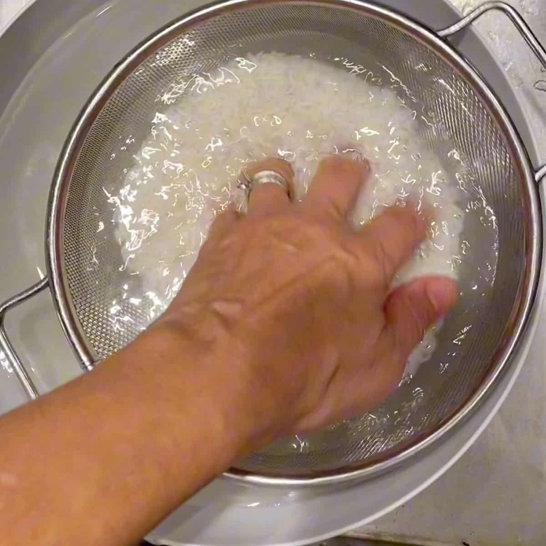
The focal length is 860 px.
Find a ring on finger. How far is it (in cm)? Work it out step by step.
Position in the image: (264, 180)
Edge pixels: (239, 179), (289, 183)
Size in the image = sqrt((289 - 239)^2 + (183 - 179)^2) = 50 px
Real size ≈ 2.2 cm
Distance from the camera = focal length * real size / size in the image = 860 * 2.2 / 50 = 37.8 cm
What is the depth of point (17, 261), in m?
0.39
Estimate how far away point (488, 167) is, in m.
0.37
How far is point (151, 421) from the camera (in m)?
0.26
